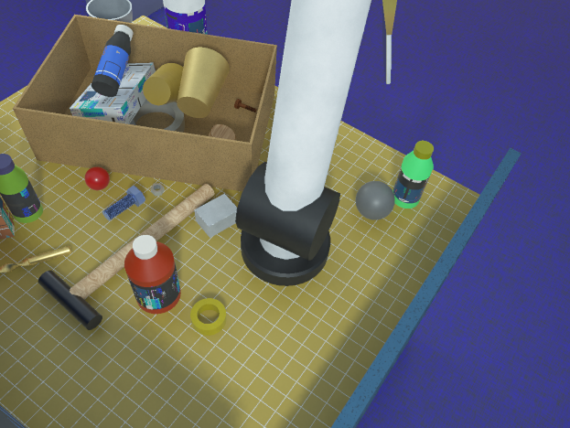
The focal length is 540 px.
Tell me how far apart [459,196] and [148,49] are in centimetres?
65.3

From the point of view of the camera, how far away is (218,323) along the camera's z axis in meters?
0.771

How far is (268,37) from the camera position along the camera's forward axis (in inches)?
87.33

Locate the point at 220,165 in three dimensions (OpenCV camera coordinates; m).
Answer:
(-0.106, -0.080, 0.899)

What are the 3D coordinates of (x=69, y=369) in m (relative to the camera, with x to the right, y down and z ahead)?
(-0.295, 0.214, 0.740)

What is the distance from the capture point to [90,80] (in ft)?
3.571

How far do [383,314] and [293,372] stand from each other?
0.555 feet

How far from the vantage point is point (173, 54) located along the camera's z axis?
41.42 inches

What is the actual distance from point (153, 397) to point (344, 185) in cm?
47.9

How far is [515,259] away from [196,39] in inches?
45.96

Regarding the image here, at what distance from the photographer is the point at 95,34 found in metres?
1.043

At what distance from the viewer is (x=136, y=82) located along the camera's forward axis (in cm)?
98.6

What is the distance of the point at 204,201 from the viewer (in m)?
0.909

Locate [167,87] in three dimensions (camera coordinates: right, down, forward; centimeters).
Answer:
(-20.0, -21.7, 93.3)

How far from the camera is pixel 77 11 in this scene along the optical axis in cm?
224.3

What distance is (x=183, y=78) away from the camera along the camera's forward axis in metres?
0.948
